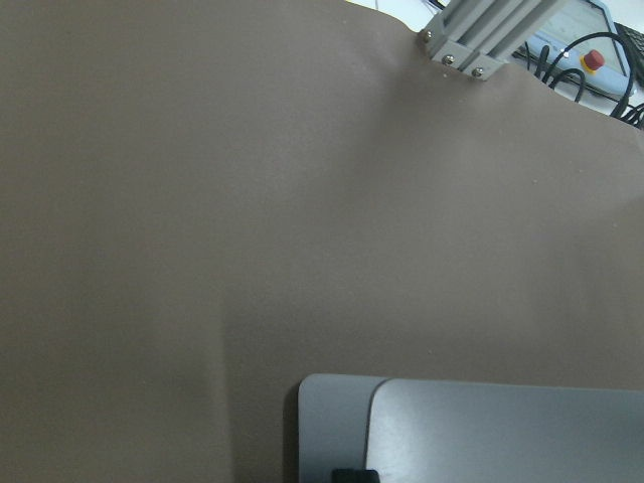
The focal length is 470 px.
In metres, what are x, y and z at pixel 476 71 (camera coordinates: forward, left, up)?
(0.399, -0.131, 0.147)

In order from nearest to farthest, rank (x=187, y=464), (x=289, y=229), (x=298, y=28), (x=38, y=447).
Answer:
(x=38, y=447) → (x=187, y=464) → (x=289, y=229) → (x=298, y=28)

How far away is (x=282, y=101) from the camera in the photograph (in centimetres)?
30.0

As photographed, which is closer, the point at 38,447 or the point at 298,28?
the point at 38,447

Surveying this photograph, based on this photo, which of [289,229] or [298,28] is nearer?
[289,229]

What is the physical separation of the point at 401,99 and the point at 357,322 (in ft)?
0.605

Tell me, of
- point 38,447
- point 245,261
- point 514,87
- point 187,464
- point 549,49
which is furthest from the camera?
point 549,49

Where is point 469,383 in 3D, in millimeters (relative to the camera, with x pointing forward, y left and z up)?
(271, -85, -81)

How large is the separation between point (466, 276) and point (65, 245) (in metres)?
0.237

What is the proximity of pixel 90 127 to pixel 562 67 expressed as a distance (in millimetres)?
664

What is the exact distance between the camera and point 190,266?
0.231 m

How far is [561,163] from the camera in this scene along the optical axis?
425mm

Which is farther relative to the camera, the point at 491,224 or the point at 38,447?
the point at 491,224

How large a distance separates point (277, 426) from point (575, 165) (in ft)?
1.215

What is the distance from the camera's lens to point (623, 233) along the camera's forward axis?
42.7cm

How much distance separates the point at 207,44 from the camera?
290 mm

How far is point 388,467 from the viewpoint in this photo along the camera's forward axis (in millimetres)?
229

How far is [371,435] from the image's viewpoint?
0.232 metres

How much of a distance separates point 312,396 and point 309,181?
12.7cm

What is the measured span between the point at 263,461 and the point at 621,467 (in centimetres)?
24.1

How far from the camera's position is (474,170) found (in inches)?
14.26

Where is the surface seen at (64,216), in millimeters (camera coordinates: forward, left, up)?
(213, 118, 13)

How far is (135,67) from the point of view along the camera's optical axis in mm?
260
